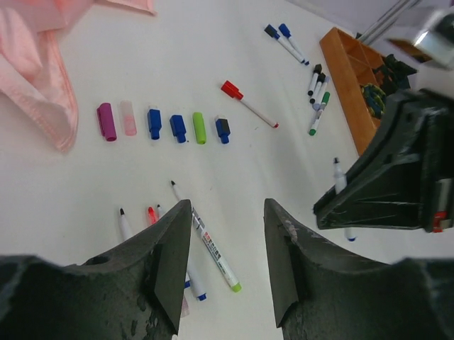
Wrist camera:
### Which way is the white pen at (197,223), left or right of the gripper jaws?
left

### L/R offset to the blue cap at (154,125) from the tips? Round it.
8 cm left

